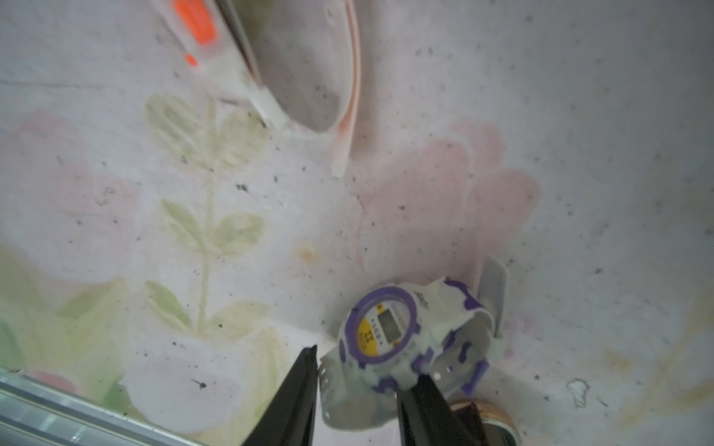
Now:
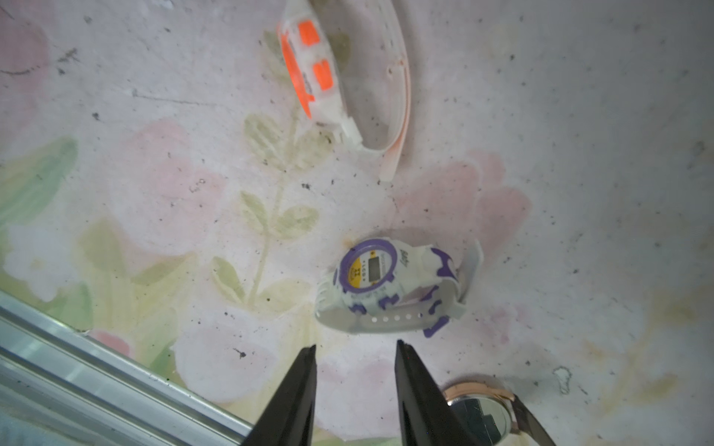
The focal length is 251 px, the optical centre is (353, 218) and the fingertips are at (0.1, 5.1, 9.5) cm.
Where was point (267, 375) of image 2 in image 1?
[234, 404]
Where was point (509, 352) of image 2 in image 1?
[514, 367]
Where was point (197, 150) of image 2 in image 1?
[93, 150]
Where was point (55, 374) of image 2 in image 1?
out of view
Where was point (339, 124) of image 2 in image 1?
[247, 99]
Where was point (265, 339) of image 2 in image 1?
[225, 368]
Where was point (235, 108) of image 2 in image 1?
[130, 88]
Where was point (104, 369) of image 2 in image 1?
[54, 409]
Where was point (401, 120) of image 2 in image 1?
[349, 87]
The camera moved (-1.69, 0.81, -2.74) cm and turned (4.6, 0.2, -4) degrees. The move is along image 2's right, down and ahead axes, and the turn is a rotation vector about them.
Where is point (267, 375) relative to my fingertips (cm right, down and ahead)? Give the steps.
In image 1: (234, 404)
Lens distortion: small
Without the rotation = (234, 404) rotated by (-4.6, -0.2, 4) degrees = (211, 428)
Parallax in x = 211 - 267 = -56 px
Pixels from centre = 211 - 353 = -142 px
Depth = (focal length * move right - pixels from centre * move ahead) / parallax = (251 * (-1.69) - (-142) * (-2.74)) / (-56) = (-424.19 - 389.08) / (-56) = -813.27 / (-56) = 14.5 cm
Right of the camera ≈ -5.0 cm
Down from the camera ≈ 8.5 cm
Offset = (right, down, depth) - fingertips = (-5.0, 8.5, 14.5) - (0.1, 5.1, 9.5) = (-5.1, 3.4, 5.0) cm
Between the fingers? no
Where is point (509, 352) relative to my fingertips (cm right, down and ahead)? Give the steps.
In image 1: (514, 367)
Lens distortion: small
Without the rotation = (514, 367) rotated by (-4.6, -0.2, 4) degrees = (510, 407)
Parallax in y = 407 - 352 = 55 px
Pixels from centre = 407 - 218 = 189 px
Depth = (focal length * move down - pixels from centre * move ahead) / parallax = (251 * 0.81 - 189 * (-2.74)) / 55 = (203.31 - (-517.86)) / 55 = 721.17 / 55 = 13.1 cm
Right of the camera ≈ 8.2 cm
Down from the camera ≈ 6.6 cm
Offset = (right, down, depth) - fingertips = (8.2, 6.6, 13.1) - (0.1, 5.1, 9.5) = (8.1, 1.5, 3.6) cm
Between the fingers? no
